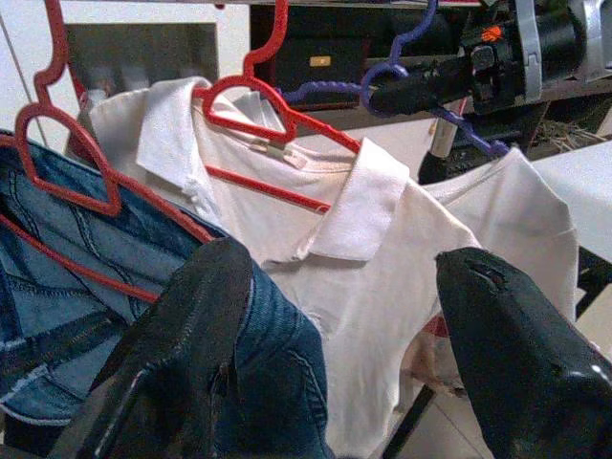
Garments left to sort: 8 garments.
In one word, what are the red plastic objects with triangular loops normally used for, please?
Hanging
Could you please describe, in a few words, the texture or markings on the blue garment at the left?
Denim texture with stitched seams
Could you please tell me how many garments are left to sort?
There are 8 garments left to sort.
Does the spot seen at x=363, y=240 appear deeper in the image than pixel x=215, y=342?
yes
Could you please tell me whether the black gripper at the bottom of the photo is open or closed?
It is open
